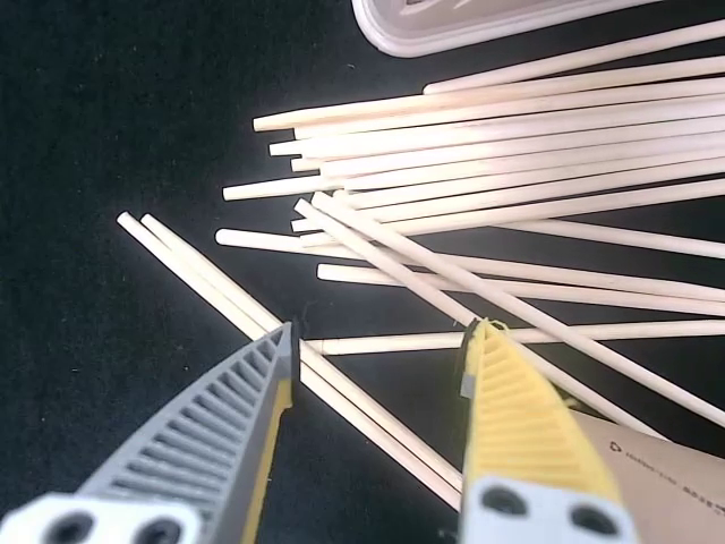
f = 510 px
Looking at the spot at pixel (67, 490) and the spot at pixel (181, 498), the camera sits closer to the spot at pixel (181, 498).
